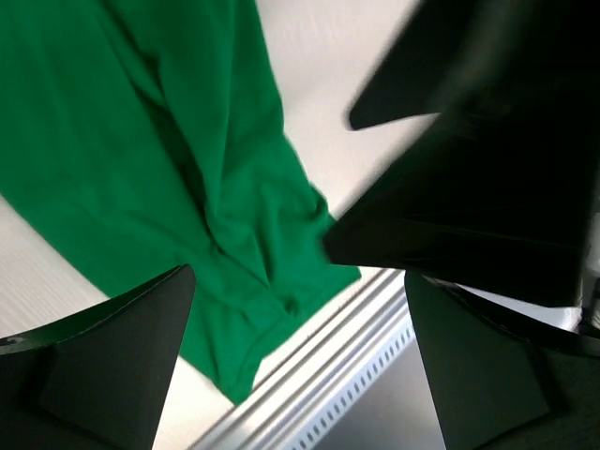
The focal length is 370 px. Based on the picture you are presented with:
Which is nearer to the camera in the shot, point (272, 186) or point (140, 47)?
point (140, 47)

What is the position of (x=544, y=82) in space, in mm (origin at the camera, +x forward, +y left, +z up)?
(67, -45, 28)

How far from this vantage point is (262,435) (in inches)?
14.43

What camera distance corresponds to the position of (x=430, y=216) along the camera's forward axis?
103 millimetres

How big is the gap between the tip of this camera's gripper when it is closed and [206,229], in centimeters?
12.6

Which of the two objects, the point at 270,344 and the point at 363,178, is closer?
the point at 270,344

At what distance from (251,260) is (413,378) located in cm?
34.7

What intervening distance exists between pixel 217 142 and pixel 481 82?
193 millimetres

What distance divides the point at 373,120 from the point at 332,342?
27.0cm

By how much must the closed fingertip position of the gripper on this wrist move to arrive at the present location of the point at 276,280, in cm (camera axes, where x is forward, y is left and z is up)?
(16.1, 2.1, -2.5)

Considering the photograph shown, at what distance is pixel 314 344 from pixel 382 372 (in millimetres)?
131

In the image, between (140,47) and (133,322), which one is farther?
(140,47)

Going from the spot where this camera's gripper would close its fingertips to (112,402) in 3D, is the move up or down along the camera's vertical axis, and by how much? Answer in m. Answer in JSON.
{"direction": "down", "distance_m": 0.024}

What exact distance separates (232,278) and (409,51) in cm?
18.7

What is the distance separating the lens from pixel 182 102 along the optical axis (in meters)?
0.231

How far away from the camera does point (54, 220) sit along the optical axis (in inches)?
8.50

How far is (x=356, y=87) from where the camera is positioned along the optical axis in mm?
333

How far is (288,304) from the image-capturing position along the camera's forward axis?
0.327 m

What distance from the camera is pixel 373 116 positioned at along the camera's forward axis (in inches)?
7.46

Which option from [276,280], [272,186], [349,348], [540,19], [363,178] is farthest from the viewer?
[349,348]

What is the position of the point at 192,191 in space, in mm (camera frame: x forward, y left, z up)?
(249, 74, 27)

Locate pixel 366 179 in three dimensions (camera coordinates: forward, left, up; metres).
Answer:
(0.368, -0.063, 0.051)

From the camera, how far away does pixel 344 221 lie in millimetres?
116

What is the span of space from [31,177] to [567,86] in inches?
9.61

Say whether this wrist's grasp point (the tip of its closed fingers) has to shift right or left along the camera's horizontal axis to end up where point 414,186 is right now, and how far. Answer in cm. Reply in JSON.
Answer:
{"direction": "right", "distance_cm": 3.1}

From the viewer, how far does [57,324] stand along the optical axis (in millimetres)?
88

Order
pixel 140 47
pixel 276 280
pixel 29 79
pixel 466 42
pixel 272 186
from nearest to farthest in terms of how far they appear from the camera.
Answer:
pixel 466 42 → pixel 29 79 → pixel 140 47 → pixel 272 186 → pixel 276 280
